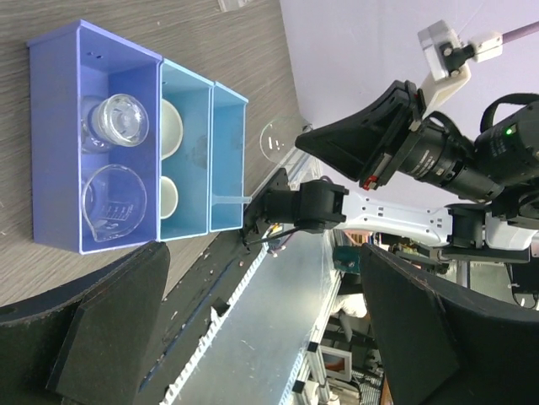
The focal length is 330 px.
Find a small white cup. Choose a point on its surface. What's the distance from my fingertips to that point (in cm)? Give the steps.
Where the fingertips would meet: at (262, 245), depth ≈ 14.9 cm
Small white cup: at (169, 191), depth ≈ 36.0 cm
Ahead = object depth - fingertip depth = 36.0 - 14.9 = 21.1 cm
Right of the fingertips ≈ -10.6 cm
Down from the fingertips ≈ -3.2 cm
Straight-line distance = √(ahead² + right² + down²) = √(21.1² + (-10.6)² + (-3.2)²) = 23.8 cm
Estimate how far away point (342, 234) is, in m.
1.115
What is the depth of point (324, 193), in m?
0.554
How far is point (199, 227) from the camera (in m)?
0.369
